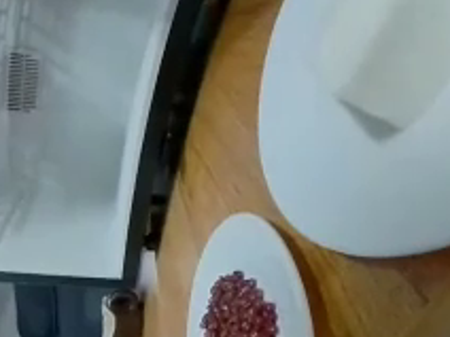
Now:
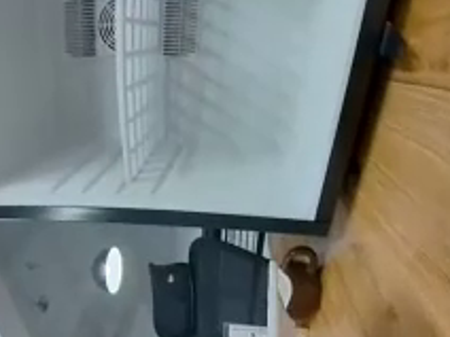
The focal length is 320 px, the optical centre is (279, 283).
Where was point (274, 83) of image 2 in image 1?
[106, 138]
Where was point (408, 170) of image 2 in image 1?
[172, 260]
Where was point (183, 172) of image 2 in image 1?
[21, 224]
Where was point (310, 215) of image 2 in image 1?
[118, 273]
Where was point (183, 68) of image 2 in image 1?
[24, 122]
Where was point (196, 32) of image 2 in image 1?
[37, 89]
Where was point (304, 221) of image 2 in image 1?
[113, 279]
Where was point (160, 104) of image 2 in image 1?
[4, 152]
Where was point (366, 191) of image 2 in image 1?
[159, 258]
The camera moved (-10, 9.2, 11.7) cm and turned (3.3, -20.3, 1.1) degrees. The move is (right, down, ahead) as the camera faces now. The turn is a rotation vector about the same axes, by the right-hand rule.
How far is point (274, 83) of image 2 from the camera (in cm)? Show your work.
Match in image 1: (106, 138)
Lens distortion: too large to triangulate
Estimated depth ≈ 43.3 cm
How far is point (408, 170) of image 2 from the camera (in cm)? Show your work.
Match in image 1: (172, 260)
Lens distortion: too large to triangulate
Estimated depth ≈ 25.3 cm
